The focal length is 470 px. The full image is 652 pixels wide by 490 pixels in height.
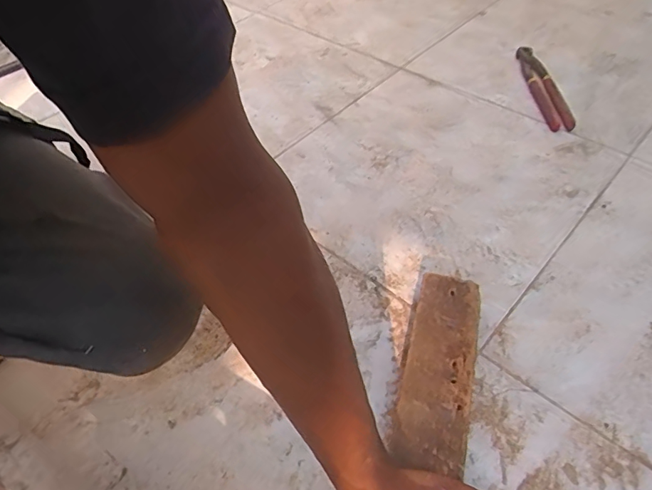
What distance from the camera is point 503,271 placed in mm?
548

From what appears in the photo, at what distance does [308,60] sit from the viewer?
2.893ft

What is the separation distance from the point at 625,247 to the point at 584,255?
0.052 m

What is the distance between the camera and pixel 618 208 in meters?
0.601

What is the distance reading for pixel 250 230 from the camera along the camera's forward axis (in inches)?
8.91

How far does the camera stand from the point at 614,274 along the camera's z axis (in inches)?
21.29

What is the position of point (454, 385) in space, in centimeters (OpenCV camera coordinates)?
(11.4, 12.5, 41.5)

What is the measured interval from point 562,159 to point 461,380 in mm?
412

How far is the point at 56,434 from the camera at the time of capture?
0.461m

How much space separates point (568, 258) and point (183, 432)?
472 millimetres

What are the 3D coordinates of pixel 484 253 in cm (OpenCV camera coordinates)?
(19.3, 1.1, 56.9)

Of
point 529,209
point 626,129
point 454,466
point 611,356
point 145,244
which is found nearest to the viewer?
point 145,244

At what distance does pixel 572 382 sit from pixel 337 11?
0.911 m

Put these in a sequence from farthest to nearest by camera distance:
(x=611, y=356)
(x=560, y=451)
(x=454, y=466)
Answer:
(x=611, y=356)
(x=560, y=451)
(x=454, y=466)

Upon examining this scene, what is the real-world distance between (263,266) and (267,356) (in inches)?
2.29

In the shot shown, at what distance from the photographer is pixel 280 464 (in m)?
0.428

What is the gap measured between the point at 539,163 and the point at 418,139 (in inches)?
7.03

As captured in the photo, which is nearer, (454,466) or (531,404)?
(454,466)

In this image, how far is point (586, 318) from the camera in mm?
504

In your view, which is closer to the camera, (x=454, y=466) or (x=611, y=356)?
(x=454, y=466)

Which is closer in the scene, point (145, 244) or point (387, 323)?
point (145, 244)

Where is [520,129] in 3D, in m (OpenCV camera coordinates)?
(0.302, -0.179, 0.722)

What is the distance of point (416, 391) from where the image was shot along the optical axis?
414 millimetres
